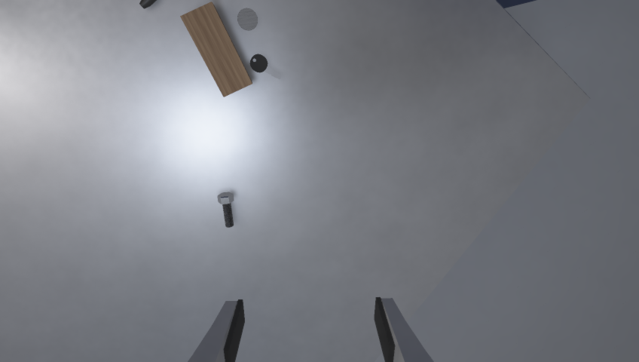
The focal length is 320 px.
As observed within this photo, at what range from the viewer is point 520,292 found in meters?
1.493

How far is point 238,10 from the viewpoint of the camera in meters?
0.381

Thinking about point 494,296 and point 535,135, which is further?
point 494,296

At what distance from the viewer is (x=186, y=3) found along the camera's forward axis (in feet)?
1.212

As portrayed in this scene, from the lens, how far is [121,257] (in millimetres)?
455

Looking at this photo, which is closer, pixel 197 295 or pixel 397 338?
pixel 397 338

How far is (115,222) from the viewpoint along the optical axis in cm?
43.7

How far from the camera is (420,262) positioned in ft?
1.804

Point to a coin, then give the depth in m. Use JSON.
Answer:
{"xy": [247, 19], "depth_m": 0.384}

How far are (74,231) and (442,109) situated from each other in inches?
21.25

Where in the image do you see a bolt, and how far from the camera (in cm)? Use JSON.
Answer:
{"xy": [227, 207], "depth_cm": 44.3}

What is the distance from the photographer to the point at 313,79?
42.1 centimetres

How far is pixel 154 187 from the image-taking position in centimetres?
43.1

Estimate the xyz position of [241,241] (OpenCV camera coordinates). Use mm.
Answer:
(-117, 91, 479)

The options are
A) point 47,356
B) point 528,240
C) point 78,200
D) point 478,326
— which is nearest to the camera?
point 78,200

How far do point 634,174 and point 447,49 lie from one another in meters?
1.521

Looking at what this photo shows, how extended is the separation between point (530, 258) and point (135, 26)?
1663mm

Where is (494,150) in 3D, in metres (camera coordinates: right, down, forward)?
(0.276, -0.048, 0.504)

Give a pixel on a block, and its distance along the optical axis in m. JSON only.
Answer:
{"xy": [216, 48], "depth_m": 0.369}

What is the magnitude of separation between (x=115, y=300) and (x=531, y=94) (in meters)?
0.696

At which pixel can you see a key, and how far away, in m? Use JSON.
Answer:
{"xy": [262, 65], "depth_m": 0.402}
